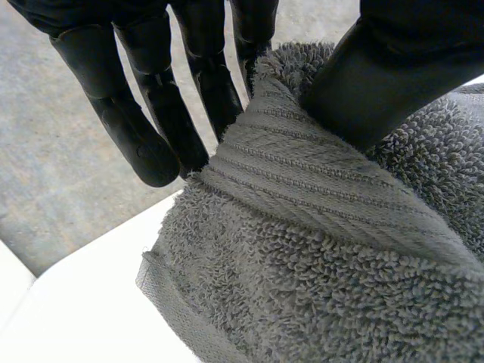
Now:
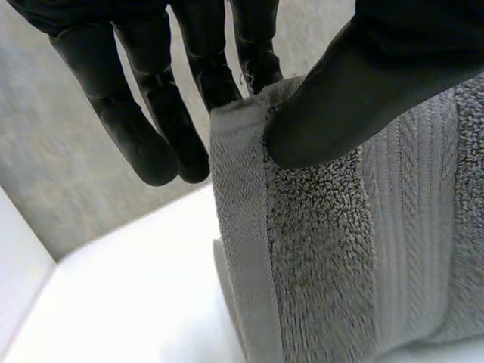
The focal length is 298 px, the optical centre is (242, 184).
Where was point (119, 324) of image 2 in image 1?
[76, 349]
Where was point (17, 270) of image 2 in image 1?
out of view
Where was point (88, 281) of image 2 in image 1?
[58, 299]
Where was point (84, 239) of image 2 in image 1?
[64, 251]
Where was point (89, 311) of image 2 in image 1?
[52, 333]
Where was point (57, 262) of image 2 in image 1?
[37, 277]
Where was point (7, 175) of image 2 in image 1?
out of view
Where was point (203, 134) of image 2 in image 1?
hidden
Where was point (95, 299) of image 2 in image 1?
[60, 320]
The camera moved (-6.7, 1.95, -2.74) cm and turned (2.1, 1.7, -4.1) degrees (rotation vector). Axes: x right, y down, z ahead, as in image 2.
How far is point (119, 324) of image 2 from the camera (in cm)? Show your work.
Same point in image 1: (76, 349)
Lens distortion: small
Corrected for the turn = (76, 349) rotated by (-2.1, -1.7, 4.1) degrees = (48, 354)
Parallax in x = 48 − 119 = -71 px
Pixels from centre = 48 − 242 = -194 px
Depth = (focal length × move right − pixels from centre × move ahead) ÷ parallax = (298 × (-6.7) − (-194) × (-2.74)) ÷ (-71) = (-1996.6 − 531.56) ÷ (-71) = -2528.16 ÷ (-71) = 35.6 cm
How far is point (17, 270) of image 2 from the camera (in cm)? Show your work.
Same point in image 1: out of view, so can't triangulate
Estimated depth ≈ 49.2 cm
